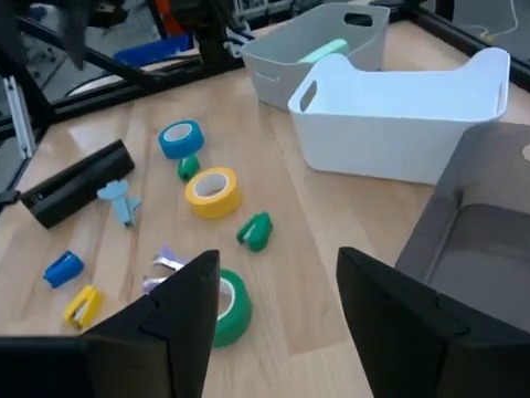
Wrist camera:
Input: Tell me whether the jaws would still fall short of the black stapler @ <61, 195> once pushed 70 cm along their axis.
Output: no
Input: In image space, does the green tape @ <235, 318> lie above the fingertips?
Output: no
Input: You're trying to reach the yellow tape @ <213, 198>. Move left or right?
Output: left
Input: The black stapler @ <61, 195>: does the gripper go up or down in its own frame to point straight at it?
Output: down
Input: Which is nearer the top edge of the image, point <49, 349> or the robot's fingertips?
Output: the robot's fingertips
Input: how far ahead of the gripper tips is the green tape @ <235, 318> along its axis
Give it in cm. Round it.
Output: 13 cm
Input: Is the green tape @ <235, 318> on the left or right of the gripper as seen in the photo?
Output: left
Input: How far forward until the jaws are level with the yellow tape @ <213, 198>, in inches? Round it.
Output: 11 in
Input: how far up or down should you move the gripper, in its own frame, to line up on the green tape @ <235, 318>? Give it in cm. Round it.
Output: 13 cm down
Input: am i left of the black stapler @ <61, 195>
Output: no
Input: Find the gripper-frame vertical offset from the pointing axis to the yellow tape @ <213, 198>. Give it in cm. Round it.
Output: 8 cm down
